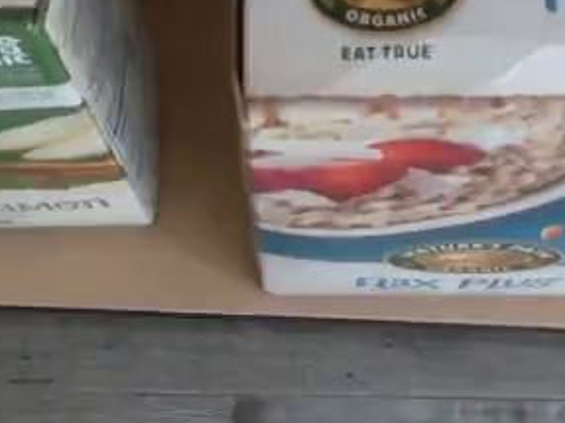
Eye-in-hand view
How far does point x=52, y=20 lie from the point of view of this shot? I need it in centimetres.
23.0 cm.

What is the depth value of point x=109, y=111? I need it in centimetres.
30.1 cm.

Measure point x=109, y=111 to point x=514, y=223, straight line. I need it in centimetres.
10.7 cm.

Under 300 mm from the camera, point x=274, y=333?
No.

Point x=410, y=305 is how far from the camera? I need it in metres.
0.411 m.

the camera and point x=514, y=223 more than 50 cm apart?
No.

